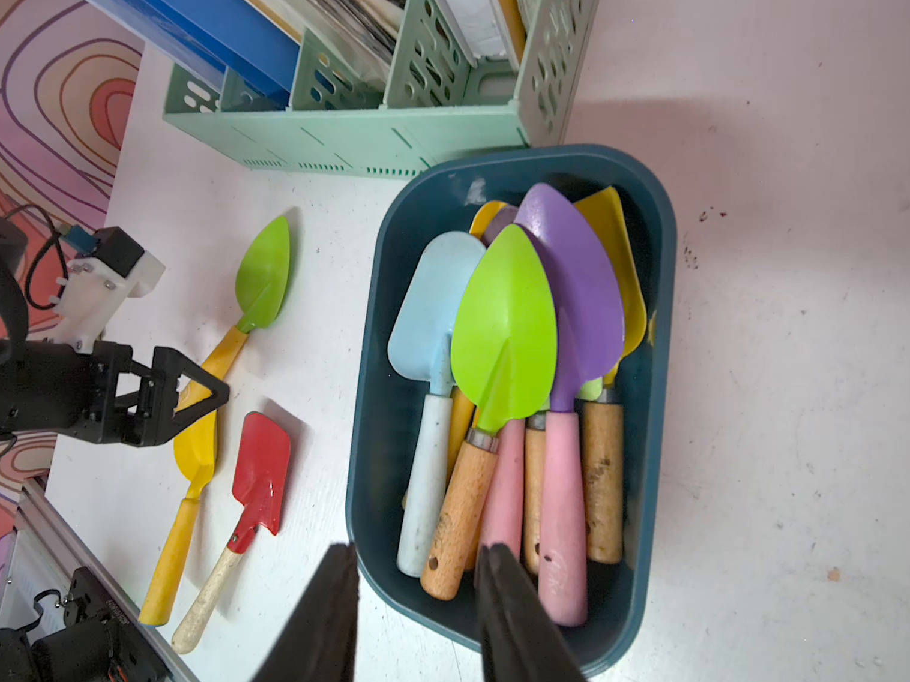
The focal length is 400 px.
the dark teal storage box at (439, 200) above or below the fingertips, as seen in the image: above
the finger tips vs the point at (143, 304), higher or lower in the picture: lower
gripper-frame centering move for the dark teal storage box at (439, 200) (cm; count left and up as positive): [-0.6, 4.6]
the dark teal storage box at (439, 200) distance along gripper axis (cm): 20.8
